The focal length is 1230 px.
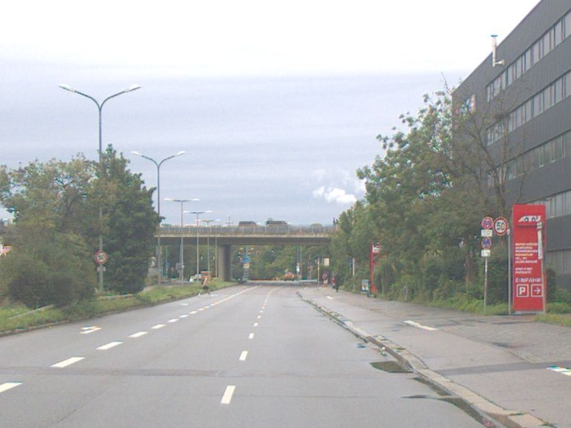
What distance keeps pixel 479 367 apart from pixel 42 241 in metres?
25.1

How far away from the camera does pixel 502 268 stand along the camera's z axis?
4483 cm

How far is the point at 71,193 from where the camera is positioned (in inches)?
1874

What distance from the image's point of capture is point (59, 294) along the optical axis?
138ft

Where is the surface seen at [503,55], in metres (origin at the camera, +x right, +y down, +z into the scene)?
(10.81, -7.49, 61.02)

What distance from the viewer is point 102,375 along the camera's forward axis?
19.5m

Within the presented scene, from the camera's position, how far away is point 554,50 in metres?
50.0

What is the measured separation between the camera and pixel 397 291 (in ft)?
246

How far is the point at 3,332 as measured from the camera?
31.5m

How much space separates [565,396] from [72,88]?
160ft

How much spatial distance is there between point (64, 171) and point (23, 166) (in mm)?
1750

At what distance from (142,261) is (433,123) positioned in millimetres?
19319

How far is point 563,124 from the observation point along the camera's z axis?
159 feet

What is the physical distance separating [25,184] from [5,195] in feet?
2.93

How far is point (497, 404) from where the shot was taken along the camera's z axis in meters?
14.9

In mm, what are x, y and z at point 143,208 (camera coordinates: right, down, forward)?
(-7654, -269, 66363)

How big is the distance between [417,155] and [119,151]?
19.5 metres

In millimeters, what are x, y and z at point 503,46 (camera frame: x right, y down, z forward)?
(10810, -7925, 61289)
